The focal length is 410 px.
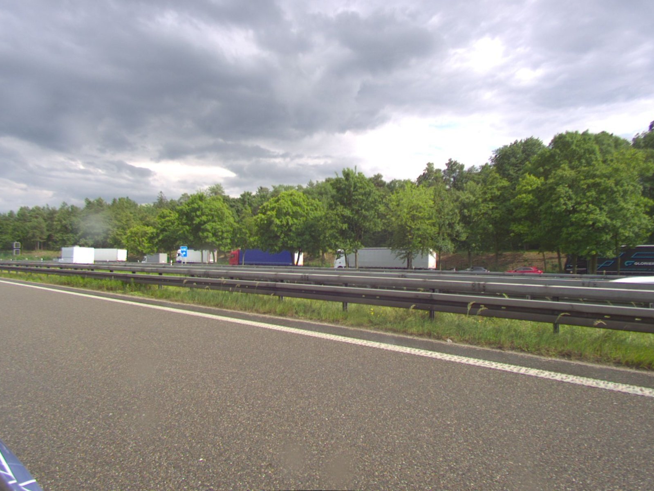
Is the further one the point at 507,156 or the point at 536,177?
the point at 507,156

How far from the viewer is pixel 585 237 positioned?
3028 centimetres

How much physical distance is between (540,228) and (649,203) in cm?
738

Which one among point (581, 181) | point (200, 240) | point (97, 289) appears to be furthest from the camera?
point (200, 240)

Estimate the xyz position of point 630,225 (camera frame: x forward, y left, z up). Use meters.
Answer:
(28.25, -20.65, 1.31)

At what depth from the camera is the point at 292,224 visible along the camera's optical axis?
49398 mm

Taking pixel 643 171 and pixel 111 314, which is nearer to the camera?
pixel 111 314

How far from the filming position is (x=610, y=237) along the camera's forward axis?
2866 cm

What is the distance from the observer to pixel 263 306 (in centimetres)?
962

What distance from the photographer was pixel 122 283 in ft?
50.1

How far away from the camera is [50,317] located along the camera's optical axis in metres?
9.31

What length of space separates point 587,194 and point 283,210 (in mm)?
30674

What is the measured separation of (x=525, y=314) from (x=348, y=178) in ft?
133

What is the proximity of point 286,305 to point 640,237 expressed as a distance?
31.8m

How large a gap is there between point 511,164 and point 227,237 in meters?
49.2

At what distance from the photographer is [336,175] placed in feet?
152

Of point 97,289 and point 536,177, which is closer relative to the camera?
point 97,289

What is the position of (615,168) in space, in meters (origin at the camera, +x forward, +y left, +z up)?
(29.80, -20.72, 5.35)

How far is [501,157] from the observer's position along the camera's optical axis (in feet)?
240

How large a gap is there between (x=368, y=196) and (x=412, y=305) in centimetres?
3857

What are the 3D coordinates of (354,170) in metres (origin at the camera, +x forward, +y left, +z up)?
(47.39, -3.13, 8.46)

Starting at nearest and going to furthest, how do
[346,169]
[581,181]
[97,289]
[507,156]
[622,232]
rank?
1. [97,289]
2. [622,232]
3. [581,181]
4. [346,169]
5. [507,156]

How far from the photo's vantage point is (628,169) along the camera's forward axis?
1212 inches
